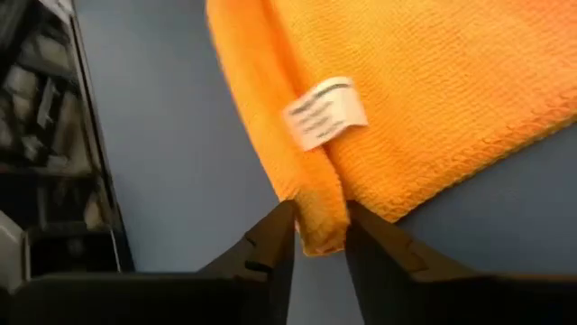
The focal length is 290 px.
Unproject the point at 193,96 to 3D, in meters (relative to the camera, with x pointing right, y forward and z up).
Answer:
(-0.059, 0.179, 0.041)

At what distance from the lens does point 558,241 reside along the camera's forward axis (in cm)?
8.0

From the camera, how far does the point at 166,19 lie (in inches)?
8.31

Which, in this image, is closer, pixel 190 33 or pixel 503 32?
pixel 503 32

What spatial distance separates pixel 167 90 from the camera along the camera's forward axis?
0.196 metres

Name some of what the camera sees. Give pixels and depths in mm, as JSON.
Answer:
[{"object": "towel", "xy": [433, 99], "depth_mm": 95}, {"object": "white tag", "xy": [325, 114], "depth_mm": 106}]

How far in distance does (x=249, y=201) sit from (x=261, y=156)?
32 millimetres

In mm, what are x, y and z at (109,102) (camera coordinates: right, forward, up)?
(-149, 240, 51)

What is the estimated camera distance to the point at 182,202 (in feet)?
0.554

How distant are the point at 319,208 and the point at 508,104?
6.5cm

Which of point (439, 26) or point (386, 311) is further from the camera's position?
point (439, 26)

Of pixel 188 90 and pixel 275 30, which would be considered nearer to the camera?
pixel 275 30

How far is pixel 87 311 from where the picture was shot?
3.5cm

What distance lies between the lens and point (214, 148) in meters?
0.161

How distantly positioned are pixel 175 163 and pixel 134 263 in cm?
7.1

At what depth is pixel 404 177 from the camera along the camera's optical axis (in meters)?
0.096

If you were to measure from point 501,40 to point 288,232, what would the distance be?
0.288 feet

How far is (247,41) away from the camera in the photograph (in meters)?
0.130
